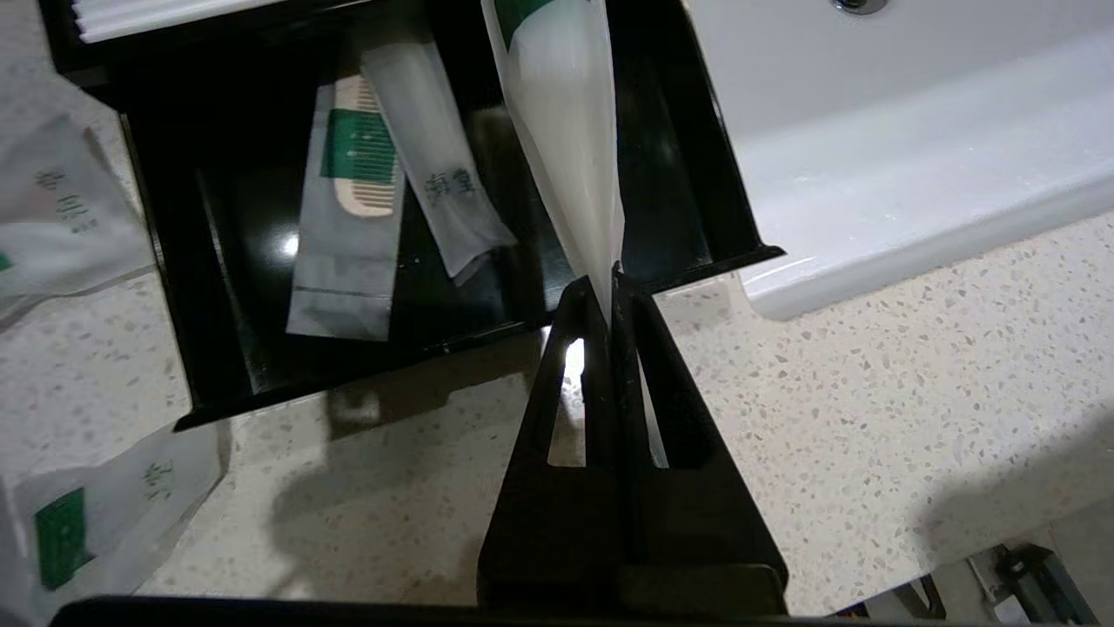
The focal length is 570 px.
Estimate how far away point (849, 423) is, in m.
0.26
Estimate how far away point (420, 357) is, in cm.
20.1
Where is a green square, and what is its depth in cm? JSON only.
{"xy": [61, 539], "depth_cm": 19.6}
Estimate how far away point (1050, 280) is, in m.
0.28
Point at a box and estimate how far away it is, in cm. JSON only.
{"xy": [218, 348], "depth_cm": 20.5}
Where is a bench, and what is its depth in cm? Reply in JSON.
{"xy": [870, 366], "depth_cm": 26.1}
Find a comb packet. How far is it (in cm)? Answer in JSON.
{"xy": [352, 219], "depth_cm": 22.5}
